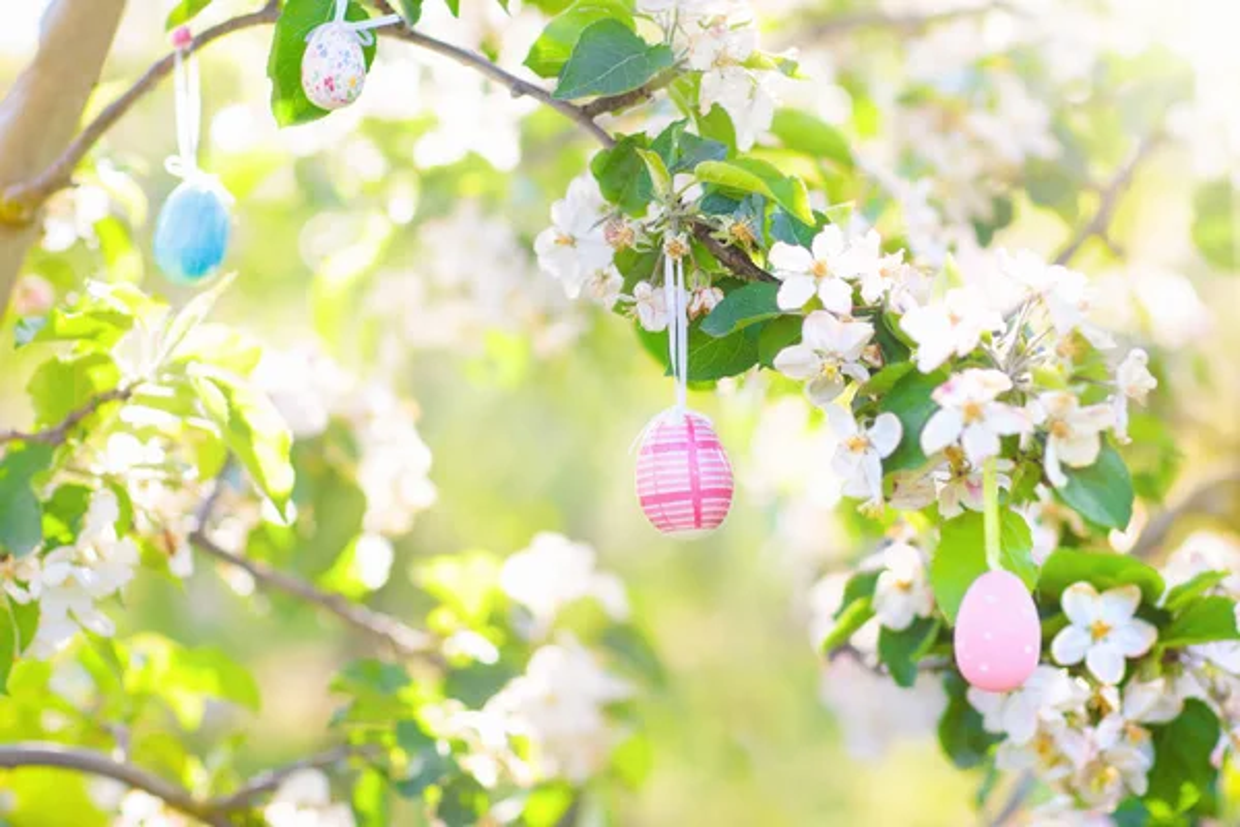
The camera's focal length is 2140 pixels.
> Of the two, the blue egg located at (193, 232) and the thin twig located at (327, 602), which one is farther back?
the thin twig
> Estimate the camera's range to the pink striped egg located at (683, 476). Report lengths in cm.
77 cm
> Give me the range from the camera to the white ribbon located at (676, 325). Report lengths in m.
0.76 m
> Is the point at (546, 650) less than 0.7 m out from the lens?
no
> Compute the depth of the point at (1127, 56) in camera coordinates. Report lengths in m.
1.34 m
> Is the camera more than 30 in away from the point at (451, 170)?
yes
